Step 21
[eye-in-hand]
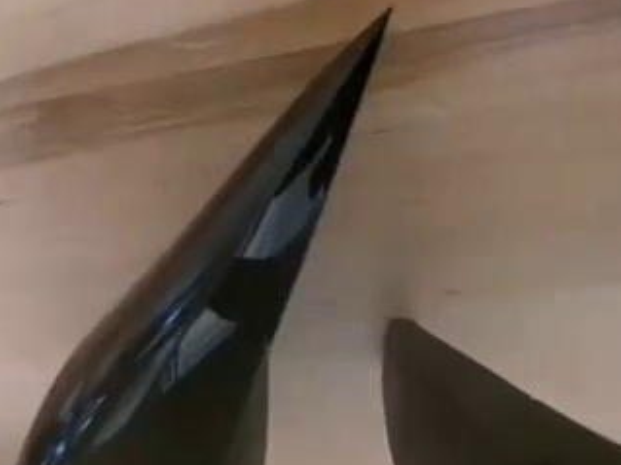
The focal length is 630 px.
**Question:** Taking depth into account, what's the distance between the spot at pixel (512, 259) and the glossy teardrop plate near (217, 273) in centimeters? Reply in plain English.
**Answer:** They're about 4.9 cm apart.

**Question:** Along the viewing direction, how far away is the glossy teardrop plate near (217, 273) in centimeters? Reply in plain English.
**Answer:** It's roughly 8.4 cm from the lens.

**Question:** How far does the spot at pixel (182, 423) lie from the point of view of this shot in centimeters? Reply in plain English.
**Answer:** The depth is 6.6 cm.

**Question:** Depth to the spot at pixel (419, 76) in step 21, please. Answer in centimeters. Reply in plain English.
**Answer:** Its depth is about 9.1 cm.

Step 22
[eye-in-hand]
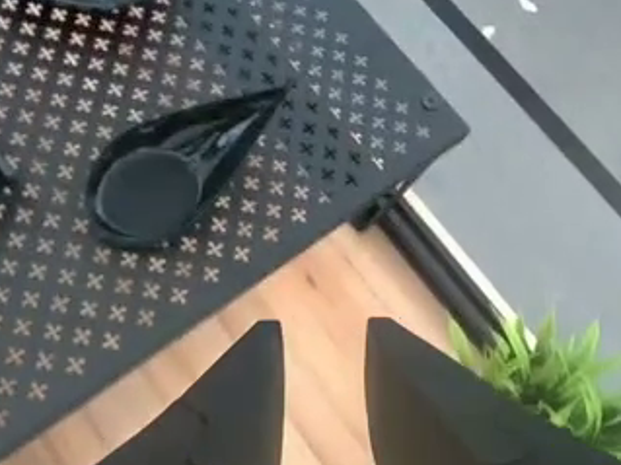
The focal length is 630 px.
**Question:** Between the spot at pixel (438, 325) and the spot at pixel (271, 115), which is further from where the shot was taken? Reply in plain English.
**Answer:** Looks like the spot at pixel (438, 325).

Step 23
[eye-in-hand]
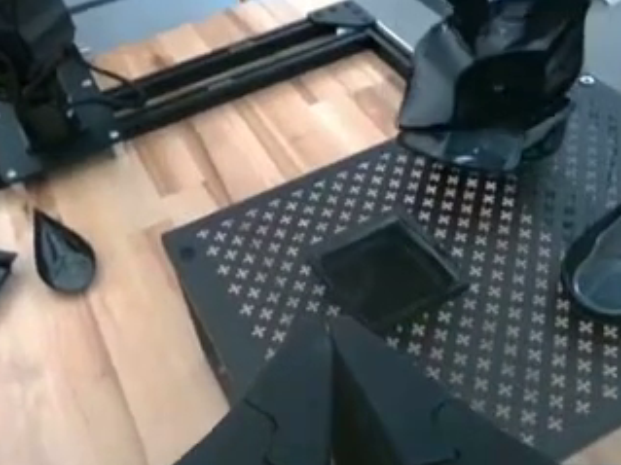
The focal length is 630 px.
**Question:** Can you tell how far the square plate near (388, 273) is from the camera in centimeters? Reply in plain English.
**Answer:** Maybe 33.8 cm.

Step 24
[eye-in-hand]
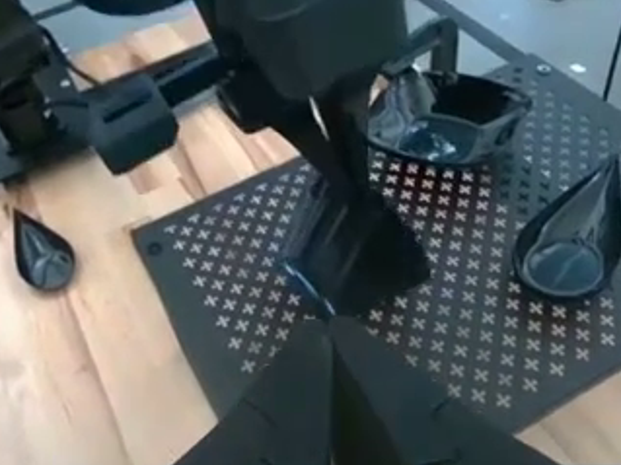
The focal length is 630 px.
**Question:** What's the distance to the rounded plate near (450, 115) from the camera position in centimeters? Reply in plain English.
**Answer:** Approximately 40.0 cm.

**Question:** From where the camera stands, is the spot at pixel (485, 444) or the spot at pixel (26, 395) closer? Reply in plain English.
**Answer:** Going with the spot at pixel (485, 444).

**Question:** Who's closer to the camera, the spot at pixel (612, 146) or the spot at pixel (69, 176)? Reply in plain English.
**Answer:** Should be the spot at pixel (612, 146).

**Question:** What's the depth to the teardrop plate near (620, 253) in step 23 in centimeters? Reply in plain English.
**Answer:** Roughly 33.2 cm.

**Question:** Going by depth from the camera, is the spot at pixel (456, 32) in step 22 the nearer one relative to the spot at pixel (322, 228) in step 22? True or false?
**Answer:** false

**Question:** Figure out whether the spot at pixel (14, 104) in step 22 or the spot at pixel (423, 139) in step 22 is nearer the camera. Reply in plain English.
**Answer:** The spot at pixel (14, 104) in step 22, by the look of it.

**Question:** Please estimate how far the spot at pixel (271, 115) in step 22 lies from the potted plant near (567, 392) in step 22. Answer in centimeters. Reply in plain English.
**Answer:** Roughly 17.8 cm.

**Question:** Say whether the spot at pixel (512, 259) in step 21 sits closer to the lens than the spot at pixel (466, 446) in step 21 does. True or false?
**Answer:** false

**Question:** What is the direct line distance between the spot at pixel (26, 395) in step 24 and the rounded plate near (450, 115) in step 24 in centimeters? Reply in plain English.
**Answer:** It comes to 37.2 cm.

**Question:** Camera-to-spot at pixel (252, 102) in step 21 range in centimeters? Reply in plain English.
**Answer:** The spot at pixel (252, 102) in step 21 sits about 9.2 cm away.

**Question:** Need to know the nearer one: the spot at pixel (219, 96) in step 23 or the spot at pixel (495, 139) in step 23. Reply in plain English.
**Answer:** The spot at pixel (495, 139) in step 23 is nearer the lens.

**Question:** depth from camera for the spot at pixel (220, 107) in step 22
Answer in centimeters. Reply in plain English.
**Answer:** Around 26.7 cm.

